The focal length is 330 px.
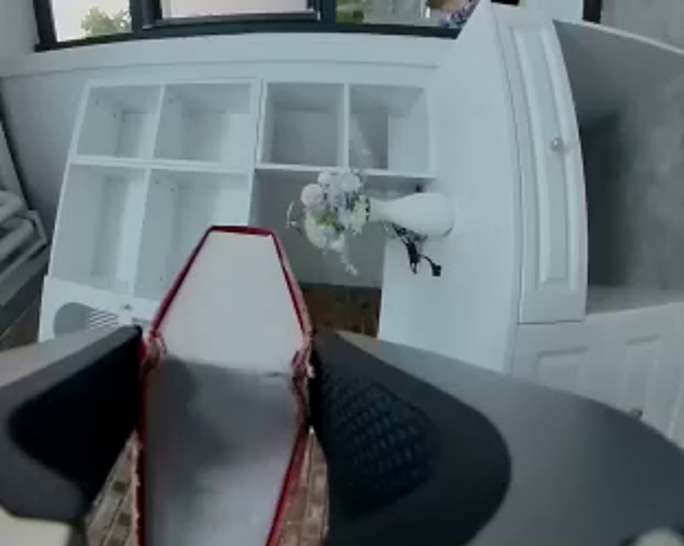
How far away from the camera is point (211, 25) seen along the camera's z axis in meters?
1.058

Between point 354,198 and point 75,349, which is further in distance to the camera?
point 354,198

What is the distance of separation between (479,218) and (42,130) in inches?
73.44

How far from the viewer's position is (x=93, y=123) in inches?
33.54

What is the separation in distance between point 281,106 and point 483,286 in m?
0.833

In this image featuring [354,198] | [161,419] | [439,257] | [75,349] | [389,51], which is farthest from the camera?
[389,51]

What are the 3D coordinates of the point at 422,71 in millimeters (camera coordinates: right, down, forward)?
(318, -672, 1049)

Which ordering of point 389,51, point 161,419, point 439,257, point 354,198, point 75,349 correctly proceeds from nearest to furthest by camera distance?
1. point 75,349
2. point 161,419
3. point 354,198
4. point 439,257
5. point 389,51

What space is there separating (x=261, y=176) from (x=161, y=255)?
0.454 m

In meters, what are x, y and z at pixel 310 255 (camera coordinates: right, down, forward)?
(-0.147, -0.080, 1.603)

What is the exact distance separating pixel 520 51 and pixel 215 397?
77.0cm

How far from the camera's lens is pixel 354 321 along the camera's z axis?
1566 mm

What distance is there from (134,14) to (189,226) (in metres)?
1.064

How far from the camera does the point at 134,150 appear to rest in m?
1.044

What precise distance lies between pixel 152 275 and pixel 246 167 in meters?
0.483

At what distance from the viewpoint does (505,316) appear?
1.980 ft

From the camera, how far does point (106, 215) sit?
1.047m

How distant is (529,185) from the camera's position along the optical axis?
56.7cm

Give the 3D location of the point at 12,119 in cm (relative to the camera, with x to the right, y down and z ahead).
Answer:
(-168.3, -70.9, 102.2)

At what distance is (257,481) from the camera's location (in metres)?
0.093

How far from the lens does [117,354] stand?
74mm

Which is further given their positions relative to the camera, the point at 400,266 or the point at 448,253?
the point at 400,266

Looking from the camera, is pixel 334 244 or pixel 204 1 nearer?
pixel 334 244
